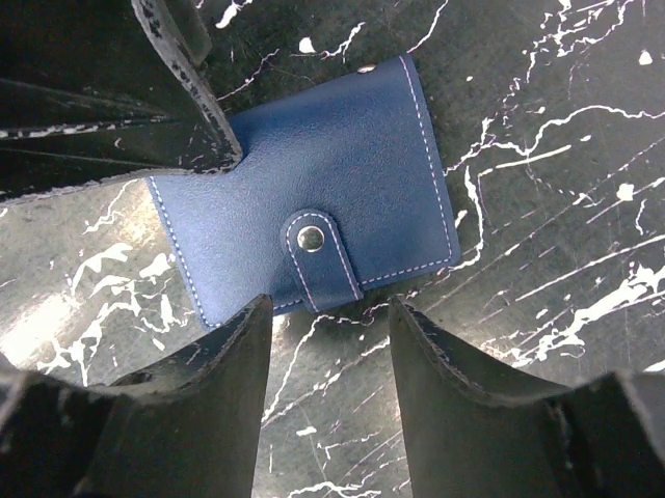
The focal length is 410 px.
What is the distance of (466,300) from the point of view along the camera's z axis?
169 mm

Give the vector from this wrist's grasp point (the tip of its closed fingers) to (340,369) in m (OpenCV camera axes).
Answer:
(0.003, 0.032, 0.029)

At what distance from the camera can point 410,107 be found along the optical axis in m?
0.141

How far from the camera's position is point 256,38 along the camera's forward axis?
158 millimetres

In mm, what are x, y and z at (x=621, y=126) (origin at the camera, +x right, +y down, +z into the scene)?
(108, -48, 153)

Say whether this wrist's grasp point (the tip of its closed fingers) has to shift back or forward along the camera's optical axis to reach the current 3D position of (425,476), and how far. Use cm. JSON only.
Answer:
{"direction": "back", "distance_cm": 5.7}

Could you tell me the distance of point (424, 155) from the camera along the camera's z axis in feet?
0.470

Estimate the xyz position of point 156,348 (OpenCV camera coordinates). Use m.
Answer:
(-0.082, 0.043, 0.183)

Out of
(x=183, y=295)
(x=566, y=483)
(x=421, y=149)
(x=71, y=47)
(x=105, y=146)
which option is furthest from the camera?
(x=183, y=295)

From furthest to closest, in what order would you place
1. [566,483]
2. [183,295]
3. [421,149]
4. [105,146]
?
[183,295] > [421,149] > [105,146] > [566,483]

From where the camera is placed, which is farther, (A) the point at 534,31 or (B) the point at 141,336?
(B) the point at 141,336

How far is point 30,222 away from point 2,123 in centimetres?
12.4

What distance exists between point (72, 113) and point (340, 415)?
15.2 cm

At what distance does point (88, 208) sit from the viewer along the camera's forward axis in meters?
0.175

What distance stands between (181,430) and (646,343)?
0.605 ft

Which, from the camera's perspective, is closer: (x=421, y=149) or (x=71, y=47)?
(x=71, y=47)

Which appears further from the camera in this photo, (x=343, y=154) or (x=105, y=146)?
(x=343, y=154)

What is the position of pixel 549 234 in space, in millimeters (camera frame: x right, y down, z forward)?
(85, -7, 162)

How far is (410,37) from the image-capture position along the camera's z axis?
153 millimetres

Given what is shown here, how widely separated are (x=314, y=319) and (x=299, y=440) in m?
0.059

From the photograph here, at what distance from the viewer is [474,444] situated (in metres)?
0.060

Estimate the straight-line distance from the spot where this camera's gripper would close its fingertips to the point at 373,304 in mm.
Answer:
29

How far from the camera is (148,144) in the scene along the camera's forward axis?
4.38 inches

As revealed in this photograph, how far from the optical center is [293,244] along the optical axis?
0.150m

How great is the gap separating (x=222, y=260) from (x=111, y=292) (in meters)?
0.064

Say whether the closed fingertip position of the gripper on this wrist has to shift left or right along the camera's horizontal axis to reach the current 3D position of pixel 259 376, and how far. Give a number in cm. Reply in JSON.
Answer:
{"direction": "left", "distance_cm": 2.1}

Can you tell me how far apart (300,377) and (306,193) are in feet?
0.273
